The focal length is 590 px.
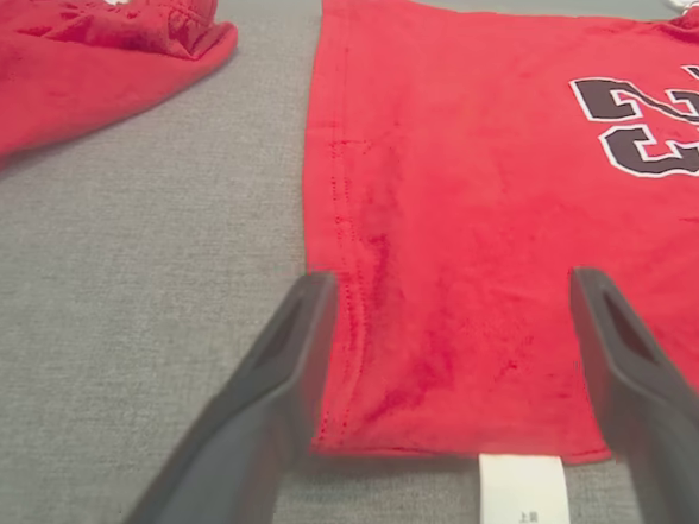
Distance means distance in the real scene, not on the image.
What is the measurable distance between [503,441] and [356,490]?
0.139ft

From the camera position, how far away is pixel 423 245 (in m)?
0.210

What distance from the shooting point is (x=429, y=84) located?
0.296 meters

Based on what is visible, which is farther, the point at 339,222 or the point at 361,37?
the point at 361,37

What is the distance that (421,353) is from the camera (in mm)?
176

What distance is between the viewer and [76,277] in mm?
222

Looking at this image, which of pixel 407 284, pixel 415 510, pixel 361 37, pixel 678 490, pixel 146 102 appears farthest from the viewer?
pixel 361 37

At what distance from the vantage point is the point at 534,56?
1.058 feet

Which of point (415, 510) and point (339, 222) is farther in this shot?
point (339, 222)

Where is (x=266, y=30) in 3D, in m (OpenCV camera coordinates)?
(-0.051, -0.143, 0.364)

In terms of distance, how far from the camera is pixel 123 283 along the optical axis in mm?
218

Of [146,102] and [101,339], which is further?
[146,102]

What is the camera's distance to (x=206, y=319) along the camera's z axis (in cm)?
20.6

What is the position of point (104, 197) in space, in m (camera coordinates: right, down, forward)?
(-0.095, -0.026, 0.248)

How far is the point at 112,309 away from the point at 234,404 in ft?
0.472

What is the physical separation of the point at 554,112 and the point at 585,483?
7.12 inches

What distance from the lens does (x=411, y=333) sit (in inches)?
7.12

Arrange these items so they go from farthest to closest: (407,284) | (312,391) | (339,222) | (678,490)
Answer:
1. (339,222)
2. (407,284)
3. (312,391)
4. (678,490)

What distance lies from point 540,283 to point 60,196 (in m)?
0.188

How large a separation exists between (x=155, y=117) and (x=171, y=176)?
1.93 inches

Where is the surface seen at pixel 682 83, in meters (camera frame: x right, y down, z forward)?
(0.188, -0.101, 0.301)

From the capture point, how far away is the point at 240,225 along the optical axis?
0.234 metres

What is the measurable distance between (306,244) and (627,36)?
0.274 meters
